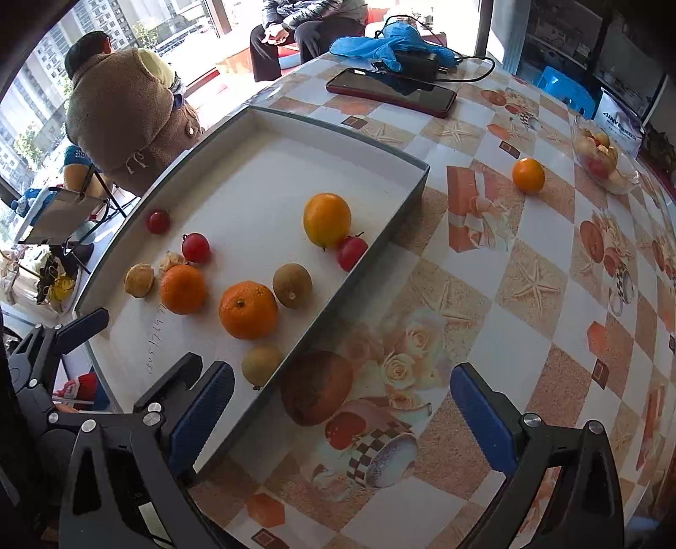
With a horizontal ruler's zero at the left edge of the photo, which has the larger reading, the yellow round fruit at (327, 218) or the red fruit at (195, 250)? Answer: the yellow round fruit
If this photo were turned upside down, would the yellow round fruit at (327, 218) show up to the left or right of the red fruit at (195, 250)? Answer: left
Working up from the photo's lower edge, would the tomato at (353, 246) be met sooner than the yellow-green fruit at (261, 361)? Answer: no
